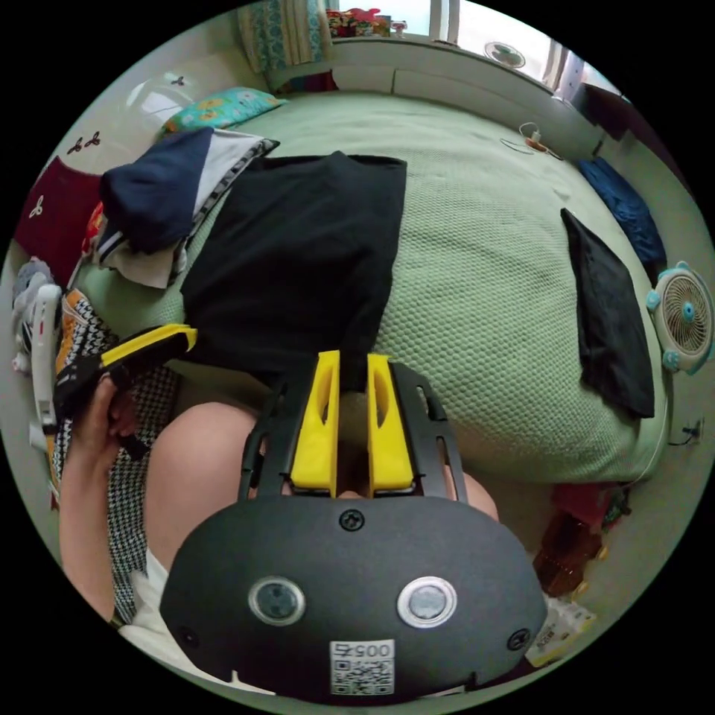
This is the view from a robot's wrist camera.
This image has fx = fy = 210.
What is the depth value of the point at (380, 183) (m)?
0.237 metres
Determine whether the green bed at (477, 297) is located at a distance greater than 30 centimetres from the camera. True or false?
false
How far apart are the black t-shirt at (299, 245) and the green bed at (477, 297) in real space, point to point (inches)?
8.0 inches
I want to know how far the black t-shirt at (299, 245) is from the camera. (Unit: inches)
7.8 inches
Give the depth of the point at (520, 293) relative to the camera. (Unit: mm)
198 millimetres
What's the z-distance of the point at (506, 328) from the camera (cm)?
18.8 centimetres
